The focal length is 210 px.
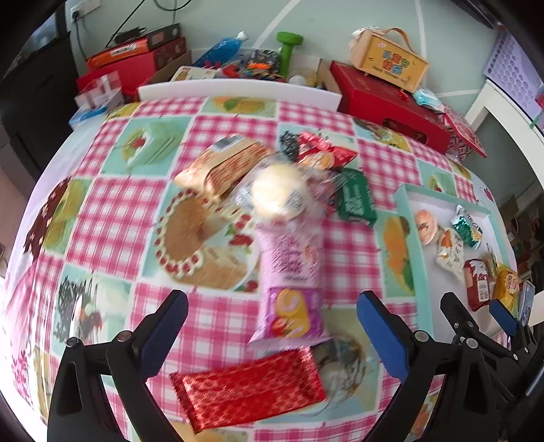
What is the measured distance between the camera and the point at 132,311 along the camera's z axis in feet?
0.518

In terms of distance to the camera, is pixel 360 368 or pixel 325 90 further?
pixel 325 90

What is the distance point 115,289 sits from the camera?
16.3cm

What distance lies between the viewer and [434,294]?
0.197 metres

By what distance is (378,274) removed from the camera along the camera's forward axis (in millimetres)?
206

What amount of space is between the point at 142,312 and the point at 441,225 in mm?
409

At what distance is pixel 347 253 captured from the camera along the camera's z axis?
21.4 centimetres

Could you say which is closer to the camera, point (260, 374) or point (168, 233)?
point (260, 374)

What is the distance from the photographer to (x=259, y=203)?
0.591 ft

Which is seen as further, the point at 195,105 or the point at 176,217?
the point at 195,105

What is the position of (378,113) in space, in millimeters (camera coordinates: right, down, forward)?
(244, -274, 373)

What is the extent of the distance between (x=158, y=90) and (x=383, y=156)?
0.438 meters

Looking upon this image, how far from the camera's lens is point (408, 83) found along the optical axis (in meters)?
0.395

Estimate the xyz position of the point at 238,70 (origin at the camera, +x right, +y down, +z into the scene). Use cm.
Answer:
(-8.3, -41.3, 40.5)

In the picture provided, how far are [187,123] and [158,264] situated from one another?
211 mm

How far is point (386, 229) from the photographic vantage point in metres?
0.235

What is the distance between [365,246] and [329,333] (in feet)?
0.345

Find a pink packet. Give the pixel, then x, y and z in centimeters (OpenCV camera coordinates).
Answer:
[289, 272], at (1.4, 3.0, 16.1)
